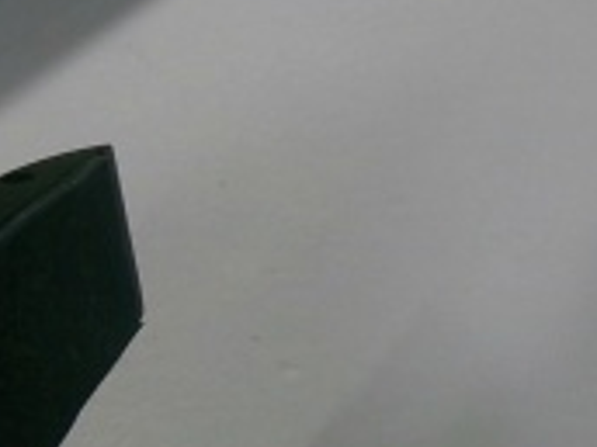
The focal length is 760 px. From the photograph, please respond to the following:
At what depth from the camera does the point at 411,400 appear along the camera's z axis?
5.58 inches

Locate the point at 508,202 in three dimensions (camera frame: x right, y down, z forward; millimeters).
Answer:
(46, -4, 160)

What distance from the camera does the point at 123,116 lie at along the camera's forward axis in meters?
0.194

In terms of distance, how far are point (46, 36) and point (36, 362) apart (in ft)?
0.498

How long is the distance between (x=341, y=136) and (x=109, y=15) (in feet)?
0.260

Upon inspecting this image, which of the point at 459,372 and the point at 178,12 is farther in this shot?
the point at 178,12

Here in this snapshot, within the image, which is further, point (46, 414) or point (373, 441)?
point (373, 441)

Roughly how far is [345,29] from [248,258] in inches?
2.77

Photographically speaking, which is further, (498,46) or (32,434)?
(498,46)

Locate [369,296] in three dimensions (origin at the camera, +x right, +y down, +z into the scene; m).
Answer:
(0.015, 0.015, 0.155)

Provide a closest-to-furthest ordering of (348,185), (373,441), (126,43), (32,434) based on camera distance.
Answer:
1. (32,434)
2. (373,441)
3. (348,185)
4. (126,43)

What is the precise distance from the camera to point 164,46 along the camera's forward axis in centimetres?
20.5

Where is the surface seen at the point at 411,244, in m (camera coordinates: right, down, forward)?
(0.024, 0.004, 0.160)

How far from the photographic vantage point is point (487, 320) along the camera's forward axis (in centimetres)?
14.7

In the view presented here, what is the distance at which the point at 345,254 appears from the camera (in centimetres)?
16.1

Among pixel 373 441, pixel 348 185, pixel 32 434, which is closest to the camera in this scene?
pixel 32 434

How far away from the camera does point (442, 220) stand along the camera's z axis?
161 millimetres

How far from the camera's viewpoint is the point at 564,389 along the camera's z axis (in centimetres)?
13.6

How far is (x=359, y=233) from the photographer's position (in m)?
0.164

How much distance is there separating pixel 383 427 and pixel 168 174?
78mm

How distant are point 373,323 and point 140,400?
46 millimetres

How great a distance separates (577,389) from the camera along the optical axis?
0.136 metres

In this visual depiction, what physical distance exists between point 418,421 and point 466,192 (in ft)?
0.171
